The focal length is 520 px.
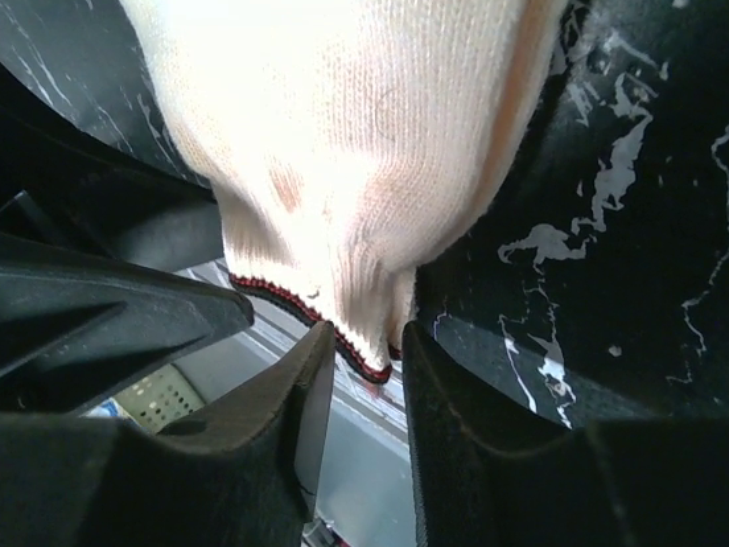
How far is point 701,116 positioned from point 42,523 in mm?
86

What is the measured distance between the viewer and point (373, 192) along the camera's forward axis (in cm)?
10.7

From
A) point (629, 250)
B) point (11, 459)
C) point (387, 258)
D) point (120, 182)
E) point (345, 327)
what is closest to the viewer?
point (11, 459)

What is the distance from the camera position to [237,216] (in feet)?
0.530

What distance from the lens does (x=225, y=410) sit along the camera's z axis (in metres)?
0.082

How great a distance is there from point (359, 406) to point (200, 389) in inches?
20.28

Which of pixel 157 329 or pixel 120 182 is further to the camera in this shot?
pixel 120 182

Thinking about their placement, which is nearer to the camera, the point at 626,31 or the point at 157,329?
the point at 626,31

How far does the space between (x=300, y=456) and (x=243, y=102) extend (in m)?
0.074

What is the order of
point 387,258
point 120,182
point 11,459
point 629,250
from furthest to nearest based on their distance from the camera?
point 120,182 → point 387,258 → point 629,250 → point 11,459

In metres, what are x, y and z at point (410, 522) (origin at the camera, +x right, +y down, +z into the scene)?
(0.032, 0.173, 0.360)

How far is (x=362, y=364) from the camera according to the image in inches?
6.00

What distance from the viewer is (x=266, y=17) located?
0.300 ft

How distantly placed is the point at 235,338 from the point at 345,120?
29.6 centimetres

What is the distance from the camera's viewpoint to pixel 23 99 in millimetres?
180

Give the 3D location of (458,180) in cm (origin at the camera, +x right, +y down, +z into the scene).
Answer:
(1.7, -1.7, 9.3)

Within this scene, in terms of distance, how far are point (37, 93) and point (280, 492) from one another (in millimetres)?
338

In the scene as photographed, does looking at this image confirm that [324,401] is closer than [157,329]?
Yes

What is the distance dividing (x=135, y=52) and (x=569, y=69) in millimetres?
162

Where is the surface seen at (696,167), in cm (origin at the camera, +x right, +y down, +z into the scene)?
(5.0, -1.6, 7.6)

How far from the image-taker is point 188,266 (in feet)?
0.677

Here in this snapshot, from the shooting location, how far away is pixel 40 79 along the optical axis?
0.968ft

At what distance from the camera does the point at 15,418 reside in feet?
0.114
